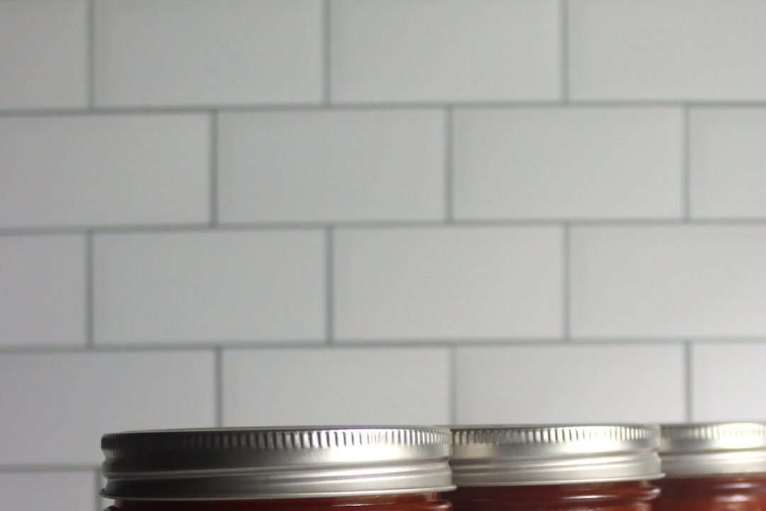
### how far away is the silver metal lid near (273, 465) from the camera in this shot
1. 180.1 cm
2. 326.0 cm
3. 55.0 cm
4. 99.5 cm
3

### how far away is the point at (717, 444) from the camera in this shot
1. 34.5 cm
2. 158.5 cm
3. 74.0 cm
3

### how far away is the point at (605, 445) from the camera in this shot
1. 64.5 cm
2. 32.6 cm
1

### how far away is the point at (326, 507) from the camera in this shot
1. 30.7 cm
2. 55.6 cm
2

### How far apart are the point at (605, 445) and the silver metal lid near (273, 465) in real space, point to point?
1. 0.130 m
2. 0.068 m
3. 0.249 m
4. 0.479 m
1

